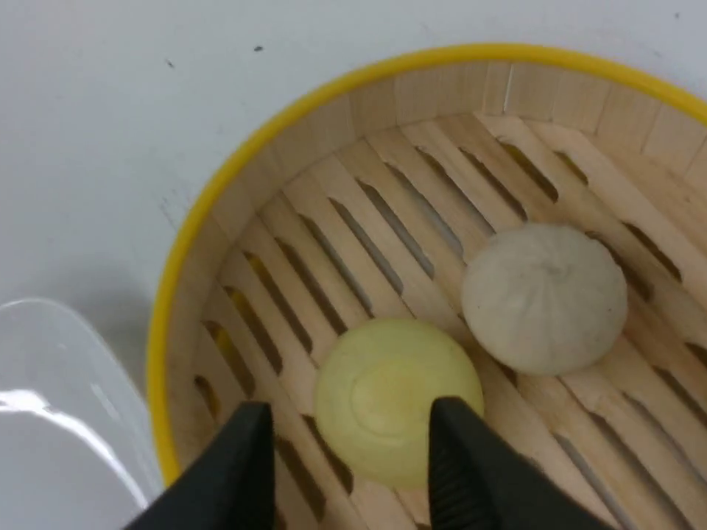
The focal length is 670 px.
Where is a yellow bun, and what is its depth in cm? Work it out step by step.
Location: (388, 391)
Edge pixels: (343, 463), (444, 333)
Size in the image = √((444 − 343)² + (463 − 333)²) = 165 px
Actual size ≈ 5.2 cm
Depth = focal length × actual size ÷ size in the image = 670 × 5.2 ÷ 165 = 21.1 cm
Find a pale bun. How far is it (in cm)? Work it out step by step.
Location: (543, 294)
Edge pixels: (544, 223), (544, 375)
Size in the image = 375 − 223 = 152 px
Actual size ≈ 4.9 cm
Depth = focal length × actual size ÷ size in the image = 670 × 4.9 ÷ 152 = 21.6 cm
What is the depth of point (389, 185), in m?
0.258
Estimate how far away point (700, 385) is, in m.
0.213
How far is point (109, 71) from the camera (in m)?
0.319
